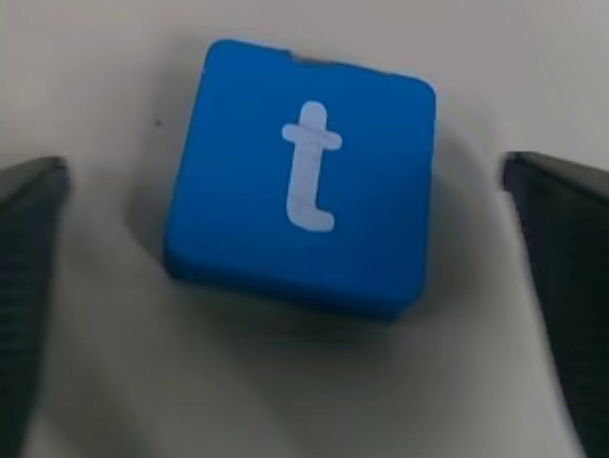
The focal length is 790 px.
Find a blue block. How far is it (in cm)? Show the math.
Pixel: (301, 174)
Edge pixels: (184, 155), (428, 204)
Size in the image = sqrt((428 - 184)^2 + (204 - 155)^2) = 249 px
Actual size ≈ 3.0 cm
Distance from the camera = focal length * actual size / size in the image = 790 * 3.0 / 249 = 9.5 cm
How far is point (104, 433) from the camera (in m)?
0.090
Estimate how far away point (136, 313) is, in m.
0.097
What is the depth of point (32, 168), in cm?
9.7
